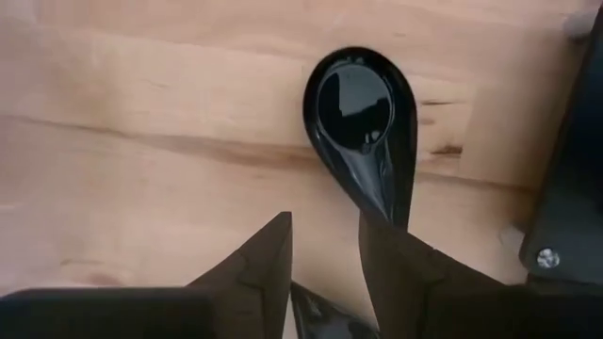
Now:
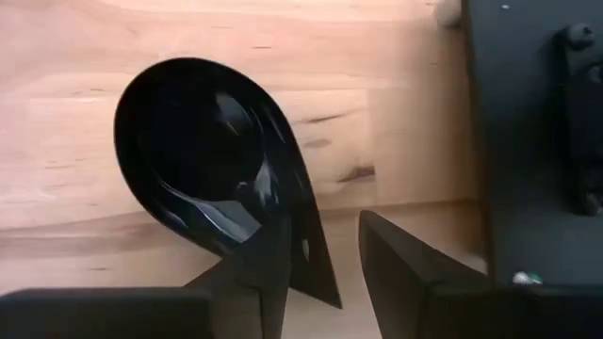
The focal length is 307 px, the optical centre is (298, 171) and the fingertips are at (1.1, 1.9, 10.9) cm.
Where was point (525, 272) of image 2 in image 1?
[551, 250]
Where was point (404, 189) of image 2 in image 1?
[480, 170]
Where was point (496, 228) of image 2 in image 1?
[540, 216]
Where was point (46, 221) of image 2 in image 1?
[227, 138]
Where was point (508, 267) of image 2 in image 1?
[539, 244]
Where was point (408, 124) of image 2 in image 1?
[502, 121]
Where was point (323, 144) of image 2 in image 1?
[428, 123]
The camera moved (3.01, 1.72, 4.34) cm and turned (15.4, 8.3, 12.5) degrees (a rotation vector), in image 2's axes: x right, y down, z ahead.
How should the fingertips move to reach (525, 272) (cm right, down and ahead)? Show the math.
Match in image 1: (551, 250)
Lens distortion: small
Corrected for the turn = (551, 250) rotated by (-15.4, -8.3, -12.5) degrees = (519, 278)
Shift in x = 519 − 525 = -6 px, too small to triangulate
Estimated depth ≈ 9.7 cm
Right of the camera = (x − centre x) × depth ÷ focal length = (525 − 298) × 9.7 ÷ 307 = 7.2 cm
Down from the camera = (y − centre y) × depth ÷ focal length = (272 − 171) × 9.7 ÷ 307 = 3.2 cm
Offset = (right, down, depth) − fingertips = (7.2, 3.2, 9.7) − (1.1, 1.9, 10.9) = (6.1, 1.3, -1.2) cm
Would the fingertips close on that exact spot? no
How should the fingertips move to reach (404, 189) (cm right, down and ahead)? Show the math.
Match in image 1: (480, 170)
Lens distortion: small
Corrected for the turn = (480, 170) rotated by (-15.4, -8.3, -12.5) degrees = (432, 218)
Shift in y = 218 − 189 = 29 px
Pixels from centre = 218 − 171 = 47 px
Depth = (focal length × move down − pixels from centre × move ahead) ÷ shift = (307 × 1.72 − 47 × 4.34) ÷ 29 = (528.04 − 203.98) ÷ 29 = 324.06 ÷ 29 = 11.2 cm
Right of the camera = (x − centre x) × depth ÷ focal length = (404 − 298) × 11.2 ÷ 307 = 3.9 cm
Down from the camera = (y − centre y) × depth ÷ focal length = (189 − 171) × 11.2 ÷ 307 = 0.7 cm
Offset = (right, down, depth) − fingertips = (3.9, 0.7, 11.2) − (1.1, 1.9, 10.9) = (2.8, -1.2, 0.3) cm
Would the fingertips close on that exact spot? maybe
